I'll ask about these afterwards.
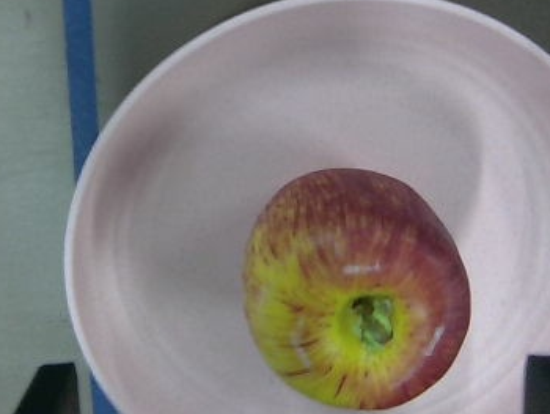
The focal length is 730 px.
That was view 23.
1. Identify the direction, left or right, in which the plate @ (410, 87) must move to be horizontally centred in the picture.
left
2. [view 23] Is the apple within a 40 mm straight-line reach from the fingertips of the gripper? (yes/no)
no
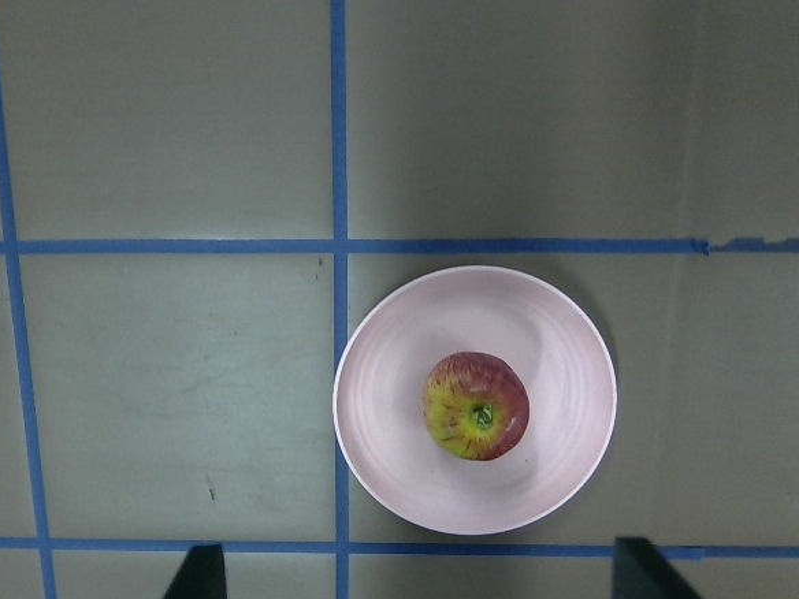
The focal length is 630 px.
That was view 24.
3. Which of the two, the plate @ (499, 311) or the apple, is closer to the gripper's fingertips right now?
apple
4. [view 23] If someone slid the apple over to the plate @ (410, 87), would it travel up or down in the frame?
up
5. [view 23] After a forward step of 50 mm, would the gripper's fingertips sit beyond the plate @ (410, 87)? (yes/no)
no
